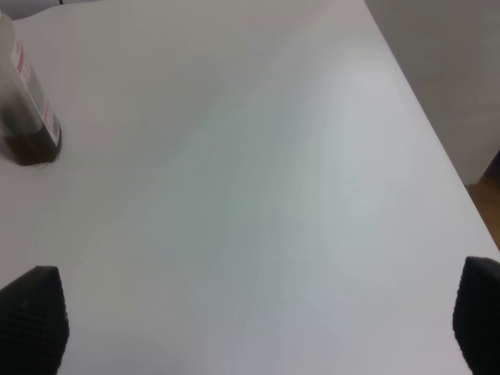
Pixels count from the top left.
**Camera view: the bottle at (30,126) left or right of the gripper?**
Left.

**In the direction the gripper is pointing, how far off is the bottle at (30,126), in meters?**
0.308 meters.

